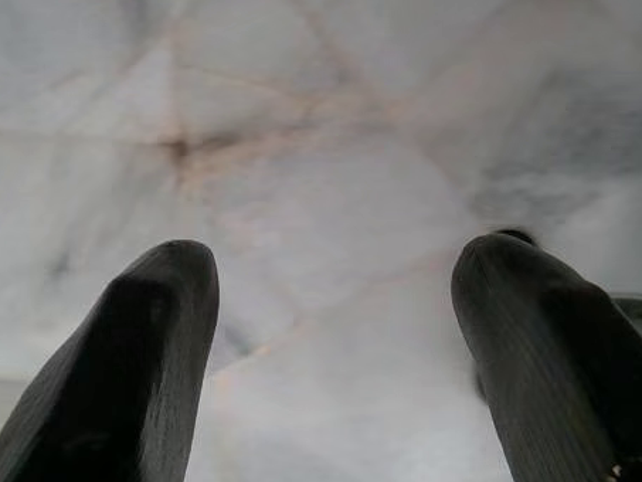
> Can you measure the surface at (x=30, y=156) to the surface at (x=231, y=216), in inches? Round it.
As the crow flies, the surface at (x=30, y=156) to the surface at (x=231, y=216) is 13in.
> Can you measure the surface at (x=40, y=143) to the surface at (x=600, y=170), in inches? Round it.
As the crow flies, the surface at (x=40, y=143) to the surface at (x=600, y=170) is 28in.
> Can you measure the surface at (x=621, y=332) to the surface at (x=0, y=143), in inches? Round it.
As the crow flies, the surface at (x=621, y=332) to the surface at (x=0, y=143) is 35in.
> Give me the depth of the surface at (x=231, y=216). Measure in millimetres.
The distance from the camera to the surface at (x=231, y=216) is 699mm.
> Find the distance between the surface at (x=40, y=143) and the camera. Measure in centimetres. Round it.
The depth of the surface at (x=40, y=143) is 78cm.
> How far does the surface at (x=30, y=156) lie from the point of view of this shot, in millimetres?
The distance between the lens and the surface at (x=30, y=156) is 783mm.
